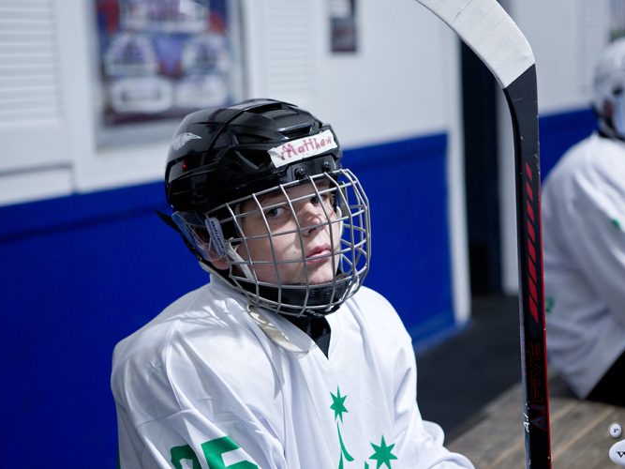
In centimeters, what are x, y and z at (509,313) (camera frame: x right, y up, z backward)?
(120, -48, -488)

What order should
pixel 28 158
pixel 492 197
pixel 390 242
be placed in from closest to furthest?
pixel 28 158 → pixel 390 242 → pixel 492 197

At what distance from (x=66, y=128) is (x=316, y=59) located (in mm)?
1342

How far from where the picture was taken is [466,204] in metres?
5.42

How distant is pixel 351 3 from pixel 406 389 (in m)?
2.61

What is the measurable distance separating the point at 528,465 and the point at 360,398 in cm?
32

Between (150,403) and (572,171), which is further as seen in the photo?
(572,171)

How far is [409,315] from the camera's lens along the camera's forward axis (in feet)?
13.8

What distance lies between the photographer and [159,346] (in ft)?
4.08

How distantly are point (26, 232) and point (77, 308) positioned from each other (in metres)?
0.31

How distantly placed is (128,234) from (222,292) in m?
1.46

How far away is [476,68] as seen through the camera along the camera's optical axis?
5.11 metres

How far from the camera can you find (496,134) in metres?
5.18

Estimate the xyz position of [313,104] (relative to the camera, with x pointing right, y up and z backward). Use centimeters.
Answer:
(0, 57, -349)

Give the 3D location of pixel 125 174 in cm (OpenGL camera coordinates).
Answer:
(-65, 20, -276)

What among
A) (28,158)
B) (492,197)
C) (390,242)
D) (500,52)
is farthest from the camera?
(492,197)

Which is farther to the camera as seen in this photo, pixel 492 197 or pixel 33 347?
pixel 492 197

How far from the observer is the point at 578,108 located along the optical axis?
5.84 m

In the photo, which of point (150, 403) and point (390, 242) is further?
point (390, 242)

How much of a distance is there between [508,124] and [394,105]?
1.38 m

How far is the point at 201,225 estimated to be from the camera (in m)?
1.34

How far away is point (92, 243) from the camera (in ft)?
8.55

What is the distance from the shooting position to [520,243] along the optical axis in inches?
43.9
